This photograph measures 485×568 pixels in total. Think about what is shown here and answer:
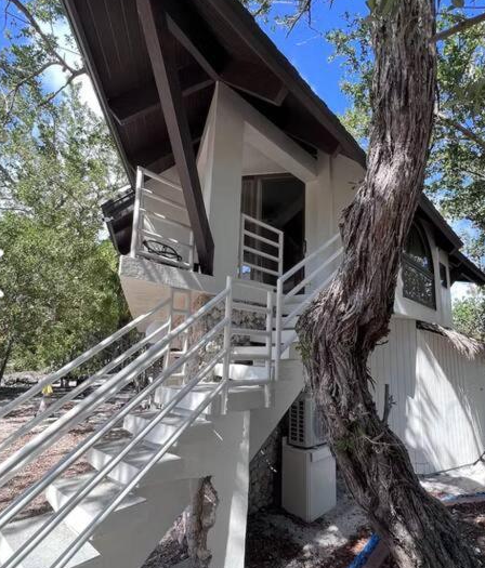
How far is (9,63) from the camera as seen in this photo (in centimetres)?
917

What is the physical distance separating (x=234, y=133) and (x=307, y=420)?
14.6 ft

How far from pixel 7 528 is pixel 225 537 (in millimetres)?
1852

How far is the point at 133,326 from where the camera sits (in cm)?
424

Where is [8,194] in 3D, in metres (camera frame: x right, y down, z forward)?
(-10.02, -3.87, 16.68)

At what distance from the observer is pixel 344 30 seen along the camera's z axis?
28.0 feet

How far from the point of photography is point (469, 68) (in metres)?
7.34

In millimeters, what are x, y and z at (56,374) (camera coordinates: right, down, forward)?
(-1604, 793, 3328)

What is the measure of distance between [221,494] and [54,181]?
15399 millimetres

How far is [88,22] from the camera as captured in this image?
4541mm

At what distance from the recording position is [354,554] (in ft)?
14.2

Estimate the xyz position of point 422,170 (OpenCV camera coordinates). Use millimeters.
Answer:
(1526, -960, 2992)

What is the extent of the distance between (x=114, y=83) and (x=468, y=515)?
26.1ft

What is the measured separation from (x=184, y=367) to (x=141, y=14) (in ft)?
13.6

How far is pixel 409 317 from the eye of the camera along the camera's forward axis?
23.0 feet

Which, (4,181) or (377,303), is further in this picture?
(4,181)

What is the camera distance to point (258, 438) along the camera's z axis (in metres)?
3.94

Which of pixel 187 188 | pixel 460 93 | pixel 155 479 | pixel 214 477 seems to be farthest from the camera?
pixel 187 188

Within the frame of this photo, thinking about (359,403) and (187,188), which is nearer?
(359,403)

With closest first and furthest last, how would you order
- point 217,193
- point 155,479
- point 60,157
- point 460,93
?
point 460,93, point 155,479, point 217,193, point 60,157

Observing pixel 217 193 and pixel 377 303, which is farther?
pixel 217 193

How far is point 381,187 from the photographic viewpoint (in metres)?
2.94

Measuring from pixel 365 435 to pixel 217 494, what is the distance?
1.56 m
